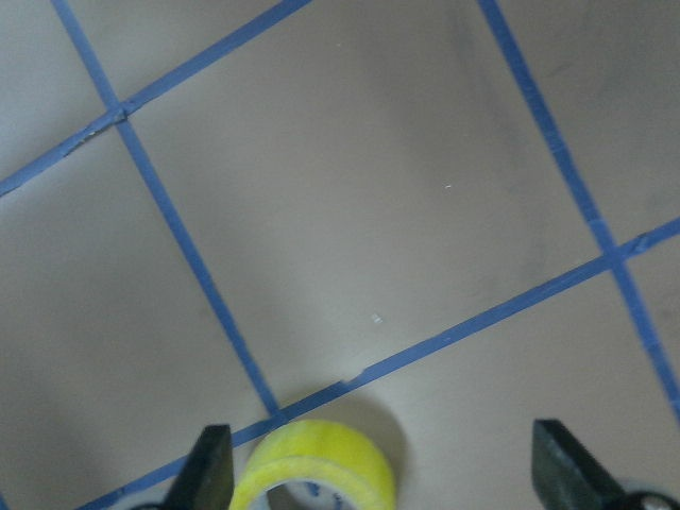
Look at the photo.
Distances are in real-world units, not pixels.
Pixel [483, 85] and pixel [588, 216] are 10.4 cm apart.
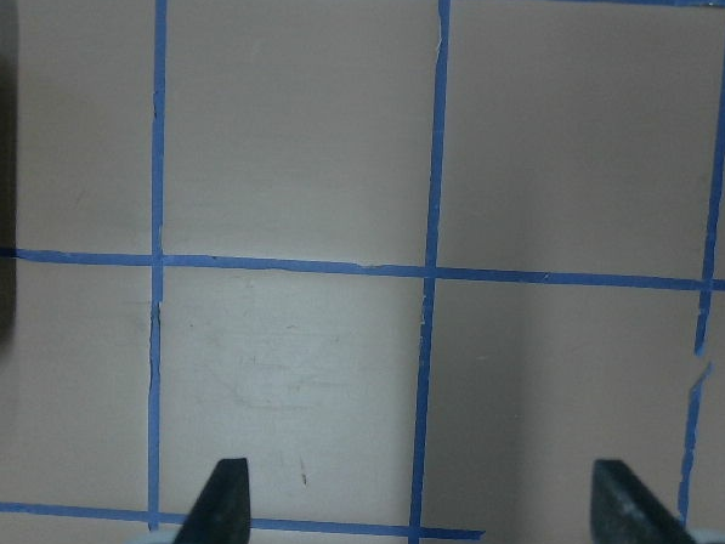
Pixel [632, 349] and pixel [576, 222] are 12.3 cm apart.
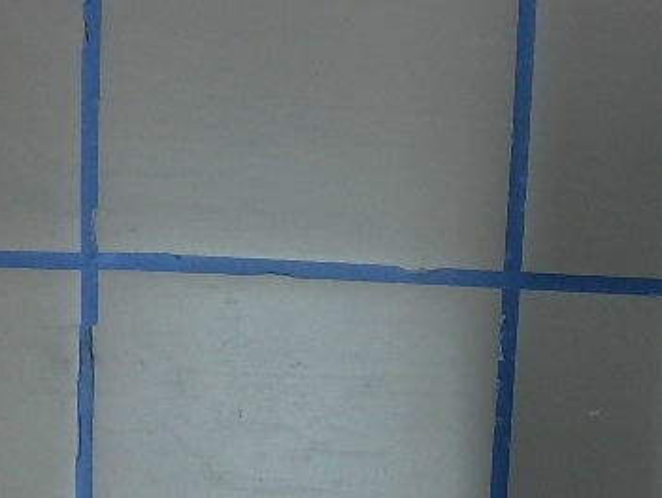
Pixel [587, 23] and pixel [502, 374] are 19.8 cm apart.
